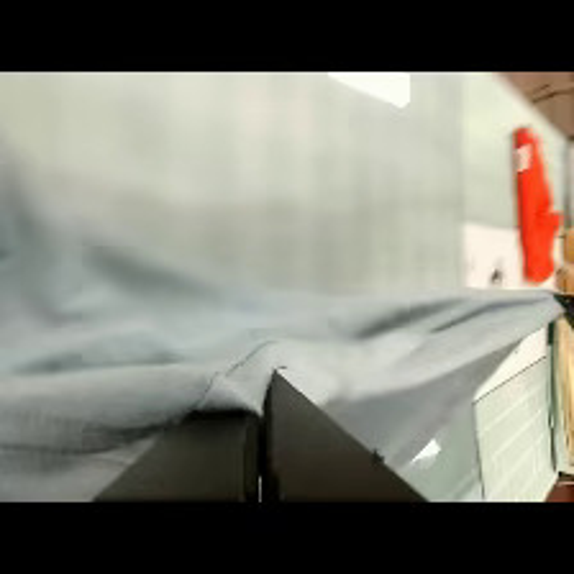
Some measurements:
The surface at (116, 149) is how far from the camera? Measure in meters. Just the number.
0.37

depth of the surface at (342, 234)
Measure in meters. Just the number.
0.60

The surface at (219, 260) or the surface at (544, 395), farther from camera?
surface at (544, 395)

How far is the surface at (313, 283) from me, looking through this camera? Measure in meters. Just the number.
0.56

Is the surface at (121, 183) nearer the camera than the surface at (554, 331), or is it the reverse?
surface at (121, 183)

